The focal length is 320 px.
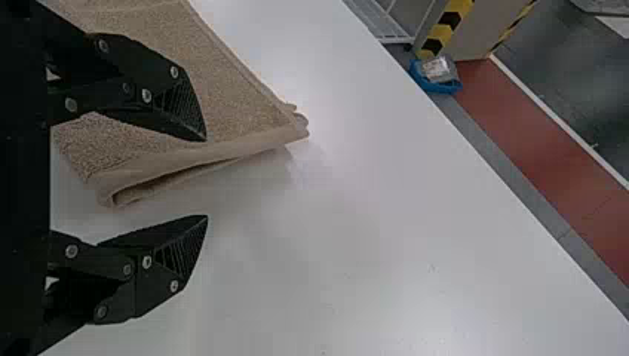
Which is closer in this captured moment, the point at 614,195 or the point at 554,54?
the point at 614,195

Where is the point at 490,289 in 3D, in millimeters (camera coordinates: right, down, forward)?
(144, 95, 269)

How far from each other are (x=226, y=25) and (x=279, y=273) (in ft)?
0.95

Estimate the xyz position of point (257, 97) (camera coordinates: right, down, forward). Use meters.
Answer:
(-0.055, -0.071, 0.286)

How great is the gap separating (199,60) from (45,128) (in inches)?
8.53

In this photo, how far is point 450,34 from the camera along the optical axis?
2.06 m

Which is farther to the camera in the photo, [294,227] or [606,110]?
[606,110]

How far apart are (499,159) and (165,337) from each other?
80.18 inches

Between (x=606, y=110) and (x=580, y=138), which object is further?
(x=606, y=110)

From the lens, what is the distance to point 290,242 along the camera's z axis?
0.779 ft

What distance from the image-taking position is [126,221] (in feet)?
0.68

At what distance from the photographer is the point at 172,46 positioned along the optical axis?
0.29 m

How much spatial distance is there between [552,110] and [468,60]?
77.4 centimetres

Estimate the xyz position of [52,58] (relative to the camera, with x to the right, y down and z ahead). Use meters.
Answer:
(-0.095, -0.042, 0.113)

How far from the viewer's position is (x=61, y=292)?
112 millimetres

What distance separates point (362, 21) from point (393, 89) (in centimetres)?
193.4

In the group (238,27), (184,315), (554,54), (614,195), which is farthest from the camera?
(554,54)

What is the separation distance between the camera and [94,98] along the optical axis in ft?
0.38

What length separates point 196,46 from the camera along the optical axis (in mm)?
305

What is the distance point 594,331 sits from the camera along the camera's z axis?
10.88 inches

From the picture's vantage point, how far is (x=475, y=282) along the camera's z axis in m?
0.27

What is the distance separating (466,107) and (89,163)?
221.4cm

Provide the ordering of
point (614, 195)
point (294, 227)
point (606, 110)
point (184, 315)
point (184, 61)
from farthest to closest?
1. point (606, 110)
2. point (614, 195)
3. point (184, 61)
4. point (294, 227)
5. point (184, 315)
